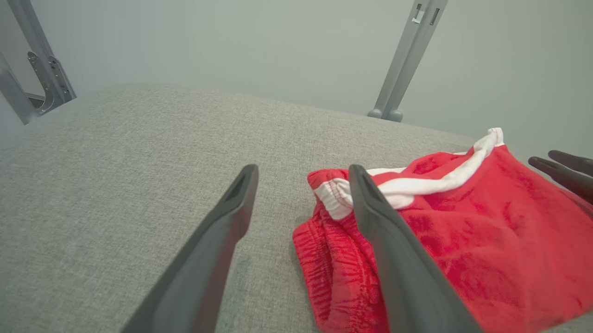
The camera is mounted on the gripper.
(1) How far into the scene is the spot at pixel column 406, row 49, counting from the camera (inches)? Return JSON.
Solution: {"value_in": 21.4}
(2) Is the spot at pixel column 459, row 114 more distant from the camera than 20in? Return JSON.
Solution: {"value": true}
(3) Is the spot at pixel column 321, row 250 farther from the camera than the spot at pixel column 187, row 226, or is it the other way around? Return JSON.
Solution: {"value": "spot at pixel column 187, row 226"}
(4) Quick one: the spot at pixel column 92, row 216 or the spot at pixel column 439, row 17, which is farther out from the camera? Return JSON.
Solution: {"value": "spot at pixel column 439, row 17"}
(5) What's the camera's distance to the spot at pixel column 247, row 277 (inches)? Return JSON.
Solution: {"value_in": 5.6}
